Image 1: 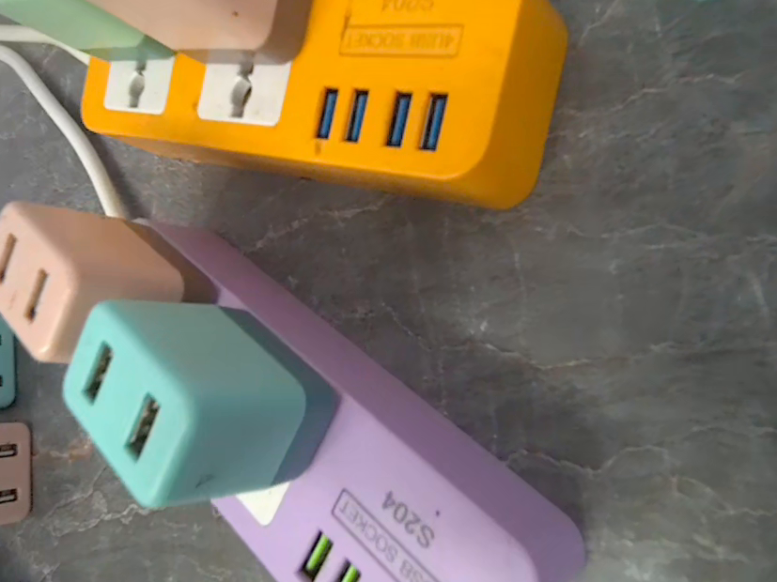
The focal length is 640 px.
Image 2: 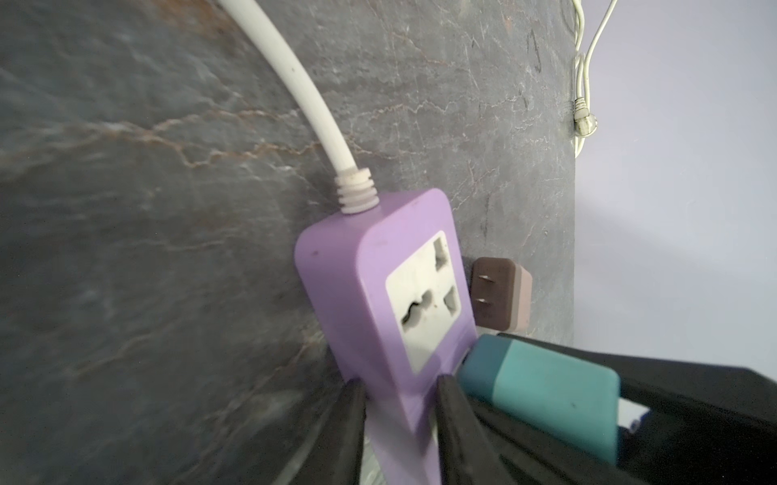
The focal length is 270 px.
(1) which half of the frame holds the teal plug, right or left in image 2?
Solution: right
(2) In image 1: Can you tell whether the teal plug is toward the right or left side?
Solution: left
